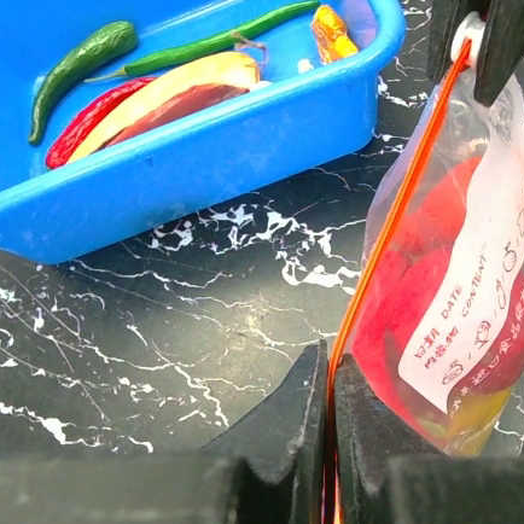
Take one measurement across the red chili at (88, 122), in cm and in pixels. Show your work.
Real span ≈ 11.5 cm
Endpoints: (45, 163), (133, 80)
Apparent span = √((133 - 45)² + (163 - 80)²) = 121 px
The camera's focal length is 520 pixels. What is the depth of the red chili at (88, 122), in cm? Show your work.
Depth = focal length · real span / apparent span = 520 · 11.5 / 121 = 49.4 cm
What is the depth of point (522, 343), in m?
0.229
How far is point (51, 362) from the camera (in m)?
0.443
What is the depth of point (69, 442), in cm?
41.4
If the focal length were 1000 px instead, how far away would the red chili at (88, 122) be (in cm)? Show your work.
Depth = focal length · real span / apparent span = 1000 · 11.5 / 121 = 95.0 cm
